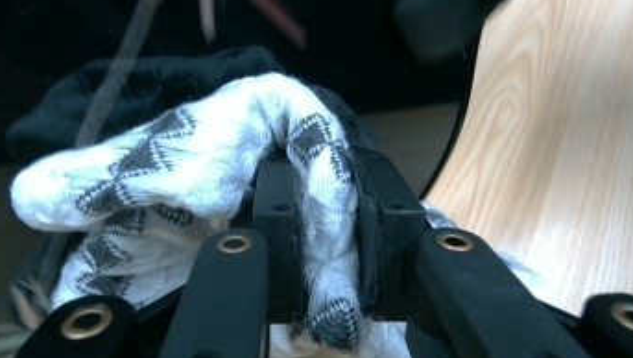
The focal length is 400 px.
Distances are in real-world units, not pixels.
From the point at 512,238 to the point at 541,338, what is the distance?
0.169 m

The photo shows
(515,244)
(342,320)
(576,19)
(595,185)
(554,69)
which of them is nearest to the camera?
(342,320)

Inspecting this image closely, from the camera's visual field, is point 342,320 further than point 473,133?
No

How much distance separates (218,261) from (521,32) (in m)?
0.310

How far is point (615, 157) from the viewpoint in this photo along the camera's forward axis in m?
0.240

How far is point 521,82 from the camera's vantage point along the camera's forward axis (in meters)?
0.272

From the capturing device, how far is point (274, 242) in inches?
2.76

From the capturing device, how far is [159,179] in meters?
0.077

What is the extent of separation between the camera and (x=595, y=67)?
28.2 cm

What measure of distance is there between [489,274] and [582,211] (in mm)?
188

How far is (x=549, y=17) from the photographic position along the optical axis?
1.019 feet

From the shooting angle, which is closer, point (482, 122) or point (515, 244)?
point (515, 244)

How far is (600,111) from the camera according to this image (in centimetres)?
26.0

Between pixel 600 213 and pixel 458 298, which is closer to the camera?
pixel 458 298

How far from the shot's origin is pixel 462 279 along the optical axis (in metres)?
0.065

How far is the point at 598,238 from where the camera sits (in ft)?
0.690

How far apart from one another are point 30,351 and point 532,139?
26.0cm

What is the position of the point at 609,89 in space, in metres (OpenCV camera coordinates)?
(0.189, -0.058, 0.271)

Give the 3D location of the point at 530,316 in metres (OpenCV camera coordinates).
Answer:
(0.030, 0.020, 0.058)

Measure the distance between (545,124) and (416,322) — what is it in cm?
21.7

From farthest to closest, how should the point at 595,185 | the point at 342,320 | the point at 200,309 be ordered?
the point at 595,185, the point at 342,320, the point at 200,309

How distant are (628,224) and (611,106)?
0.283 feet

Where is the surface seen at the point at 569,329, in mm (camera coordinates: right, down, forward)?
(41, 24, 66)
